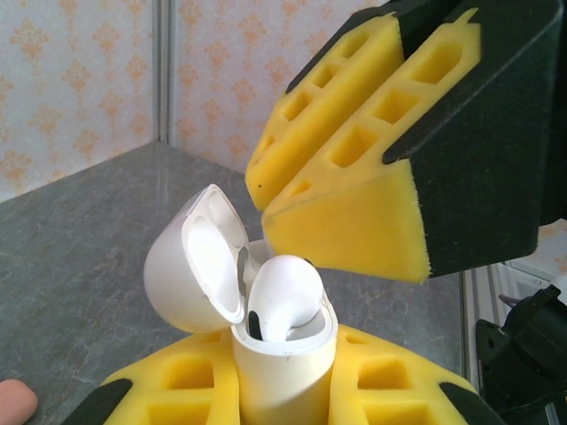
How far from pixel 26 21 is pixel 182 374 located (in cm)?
64.6

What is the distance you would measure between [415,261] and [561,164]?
4.3 cm

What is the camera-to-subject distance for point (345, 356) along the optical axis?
0.069m

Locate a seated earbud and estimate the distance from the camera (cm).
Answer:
(283,297), 6.6 cm

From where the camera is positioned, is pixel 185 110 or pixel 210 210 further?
pixel 185 110

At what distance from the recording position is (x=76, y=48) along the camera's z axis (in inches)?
23.32

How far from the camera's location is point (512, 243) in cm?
8.3

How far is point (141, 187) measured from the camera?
649 millimetres

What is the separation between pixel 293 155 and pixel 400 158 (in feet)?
0.134

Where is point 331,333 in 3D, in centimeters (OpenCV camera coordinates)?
(1.0, 2.2, 6.5)

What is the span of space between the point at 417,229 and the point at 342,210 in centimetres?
1.6

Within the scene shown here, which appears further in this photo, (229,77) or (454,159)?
(229,77)

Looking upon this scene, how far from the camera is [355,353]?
0.229 ft

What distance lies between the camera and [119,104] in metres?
0.721

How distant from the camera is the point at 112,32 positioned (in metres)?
0.645

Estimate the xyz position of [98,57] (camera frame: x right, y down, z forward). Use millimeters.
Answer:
(-333, -287, 638)

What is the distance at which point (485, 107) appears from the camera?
61 millimetres

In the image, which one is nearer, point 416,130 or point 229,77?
point 416,130

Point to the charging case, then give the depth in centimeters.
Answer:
[283, 372], 6.1 centimeters
